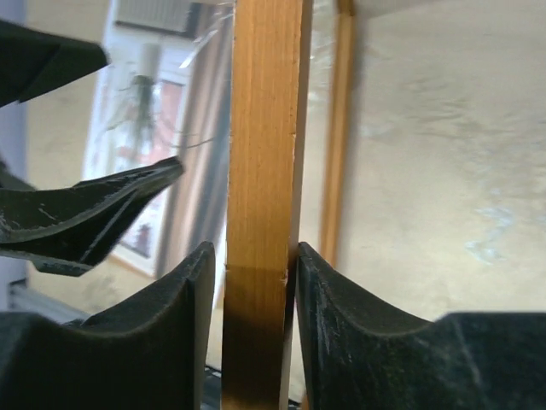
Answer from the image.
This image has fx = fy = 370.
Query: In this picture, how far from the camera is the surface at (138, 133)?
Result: around 54.5 centimetres
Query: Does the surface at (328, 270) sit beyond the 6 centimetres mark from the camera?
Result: yes
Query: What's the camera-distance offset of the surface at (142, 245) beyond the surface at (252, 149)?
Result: around 45.3 centimetres
